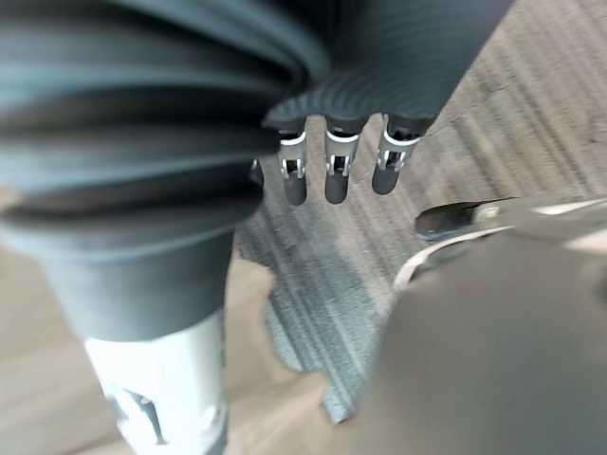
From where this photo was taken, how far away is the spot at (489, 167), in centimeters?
About 49.7 centimeters from the camera.
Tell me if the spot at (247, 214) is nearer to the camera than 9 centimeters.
yes
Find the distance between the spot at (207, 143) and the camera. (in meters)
The spot at (207, 143) sits about 0.050 meters away.
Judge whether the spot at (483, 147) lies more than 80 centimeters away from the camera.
no
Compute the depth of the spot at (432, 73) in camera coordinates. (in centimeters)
Depth: 7.7 centimeters.
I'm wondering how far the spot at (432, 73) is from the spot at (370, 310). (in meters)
0.541 meters
